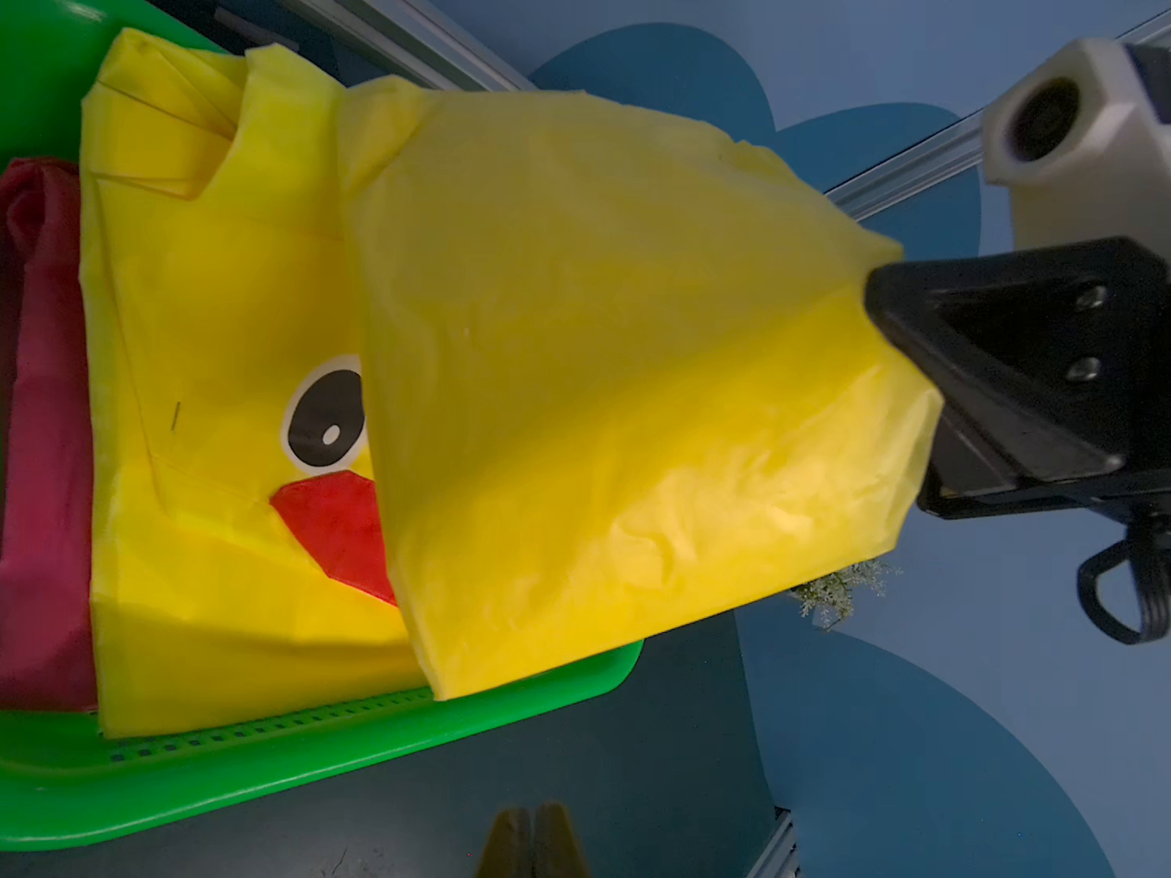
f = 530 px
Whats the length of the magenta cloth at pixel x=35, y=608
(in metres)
approximately 0.193m

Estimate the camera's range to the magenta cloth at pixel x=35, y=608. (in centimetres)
approximately 18.6cm

